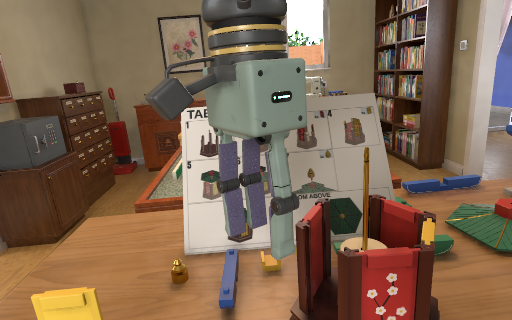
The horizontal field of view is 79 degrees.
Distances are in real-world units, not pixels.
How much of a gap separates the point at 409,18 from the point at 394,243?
356.4 cm

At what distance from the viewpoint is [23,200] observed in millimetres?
2251

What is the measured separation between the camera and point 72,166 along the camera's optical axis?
260.0 cm

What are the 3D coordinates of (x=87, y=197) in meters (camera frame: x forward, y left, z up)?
(3.008, 1.626, -0.362)

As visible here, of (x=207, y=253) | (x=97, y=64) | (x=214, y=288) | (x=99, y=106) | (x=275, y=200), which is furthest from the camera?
(x=97, y=64)

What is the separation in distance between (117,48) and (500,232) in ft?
14.565

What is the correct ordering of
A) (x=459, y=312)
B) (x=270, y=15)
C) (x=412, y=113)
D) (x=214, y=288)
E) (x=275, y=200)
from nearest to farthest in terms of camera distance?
(x=270, y=15)
(x=275, y=200)
(x=459, y=312)
(x=214, y=288)
(x=412, y=113)

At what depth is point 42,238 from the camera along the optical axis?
7.719ft

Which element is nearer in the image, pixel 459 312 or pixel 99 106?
pixel 459 312

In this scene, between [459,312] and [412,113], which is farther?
[412,113]

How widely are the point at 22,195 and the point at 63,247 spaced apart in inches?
79.58

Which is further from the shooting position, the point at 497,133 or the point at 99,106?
the point at 497,133

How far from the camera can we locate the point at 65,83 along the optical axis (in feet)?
11.160

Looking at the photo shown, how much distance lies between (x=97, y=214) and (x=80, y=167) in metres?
0.455

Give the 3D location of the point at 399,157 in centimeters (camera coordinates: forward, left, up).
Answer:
(371.6, -171.1, 3.0)

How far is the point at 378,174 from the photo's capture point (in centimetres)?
63.1

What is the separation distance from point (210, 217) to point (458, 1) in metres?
3.403

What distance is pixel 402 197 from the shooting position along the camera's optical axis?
0.777 m

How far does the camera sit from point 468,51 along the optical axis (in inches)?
111.20

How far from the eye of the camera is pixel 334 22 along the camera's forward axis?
4.116 m

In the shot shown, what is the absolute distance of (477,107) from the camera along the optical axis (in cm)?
278.9

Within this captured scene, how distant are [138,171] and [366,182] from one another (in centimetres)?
411.5

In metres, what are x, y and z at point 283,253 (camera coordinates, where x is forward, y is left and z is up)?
(0.265, -0.023, -0.080)
